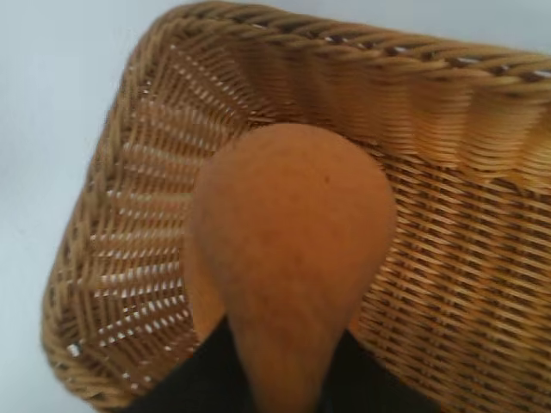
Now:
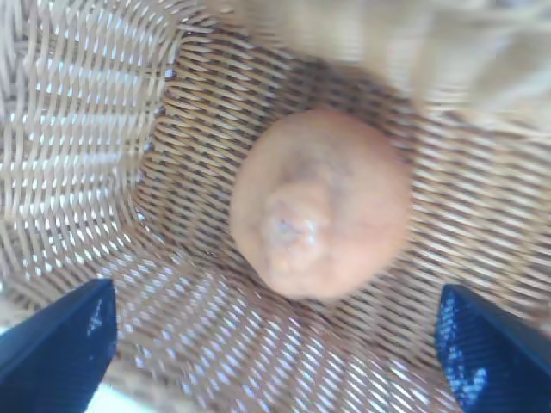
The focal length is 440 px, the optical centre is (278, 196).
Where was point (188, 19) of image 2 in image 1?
[256, 112]
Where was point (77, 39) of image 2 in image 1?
[167, 129]
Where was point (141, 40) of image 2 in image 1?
[217, 129]
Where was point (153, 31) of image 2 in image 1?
[227, 122]
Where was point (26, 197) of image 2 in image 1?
[113, 263]
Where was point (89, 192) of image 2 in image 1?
[165, 261]
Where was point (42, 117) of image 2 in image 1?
[134, 193]
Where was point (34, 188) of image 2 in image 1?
[121, 255]
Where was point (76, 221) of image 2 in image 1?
[152, 288]
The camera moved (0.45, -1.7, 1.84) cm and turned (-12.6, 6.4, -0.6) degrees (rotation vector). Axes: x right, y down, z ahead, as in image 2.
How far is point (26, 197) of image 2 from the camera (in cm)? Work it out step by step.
Same point in image 1: (113, 263)
Lens distortion: small
With the camera's turn undone = (113, 263) rotated by (12.6, -6.4, 0.6) degrees = (56, 164)
Shift in y = 164 − 197 = -33 px
Pixels from centre = 164 − 196 = -32 px
Depth = (focal length × move down − pixels from centre × move ahead) ÷ shift = (440 × (-1.7) − (-32) × 1.84) ÷ (-33) = (-748 − (-58.88)) ÷ (-33) = -689.12 ÷ (-33) = 20.9 cm
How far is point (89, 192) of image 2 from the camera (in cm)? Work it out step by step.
Same point in image 1: (165, 261)
Lens distortion: small
With the camera's turn undone = (165, 261) rotated by (12.6, -6.4, 0.6) degrees = (112, 163)
Shift in y = 163 − 192 = -29 px
Pixels from centre = 163 − 196 = -33 px
Depth = (focal length × move down − pixels from centre × move ahead) ÷ shift = (440 × (-1.7) − (-33) × 1.84) ÷ (-29) = (-748 − (-60.72)) ÷ (-29) = -687.28 ÷ (-29) = 23.7 cm
